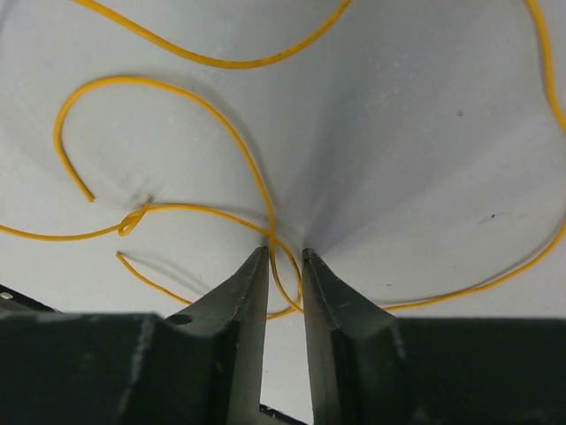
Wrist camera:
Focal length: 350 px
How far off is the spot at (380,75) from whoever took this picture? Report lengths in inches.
4.2in.

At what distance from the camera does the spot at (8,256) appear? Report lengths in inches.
6.4in.

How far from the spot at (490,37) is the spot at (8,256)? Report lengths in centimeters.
21.5cm.

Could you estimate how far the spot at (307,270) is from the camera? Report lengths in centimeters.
11.8cm.

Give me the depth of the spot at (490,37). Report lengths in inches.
3.9in.

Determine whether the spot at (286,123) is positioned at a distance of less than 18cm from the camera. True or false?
True.

